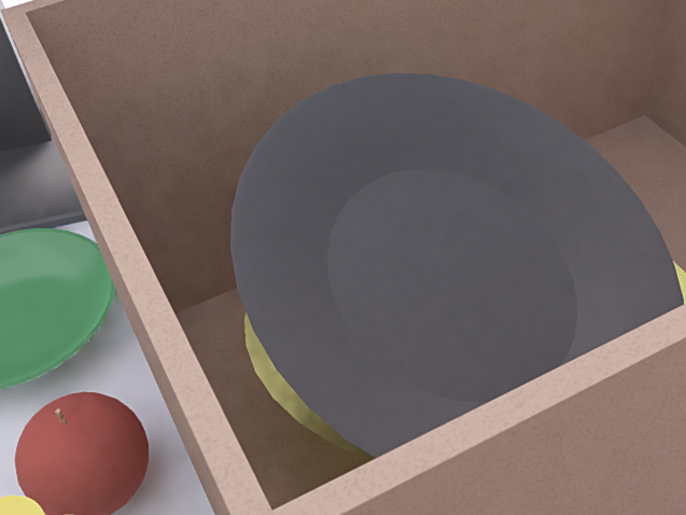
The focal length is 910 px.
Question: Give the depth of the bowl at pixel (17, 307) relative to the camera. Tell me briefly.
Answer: Somewhere near 0.58 metres.

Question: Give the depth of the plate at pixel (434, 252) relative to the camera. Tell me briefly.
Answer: Somewhere near 0.42 metres.

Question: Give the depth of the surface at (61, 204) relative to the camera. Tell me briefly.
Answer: Somewhere near 0.64 metres.

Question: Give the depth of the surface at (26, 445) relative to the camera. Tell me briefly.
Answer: Somewhere near 0.45 metres.

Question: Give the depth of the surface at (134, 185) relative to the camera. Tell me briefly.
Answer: Somewhere near 0.49 metres.

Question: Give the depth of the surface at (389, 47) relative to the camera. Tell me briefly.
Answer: Somewhere near 0.51 metres.

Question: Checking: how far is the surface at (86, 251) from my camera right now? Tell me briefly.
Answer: Close to 0.59 metres.

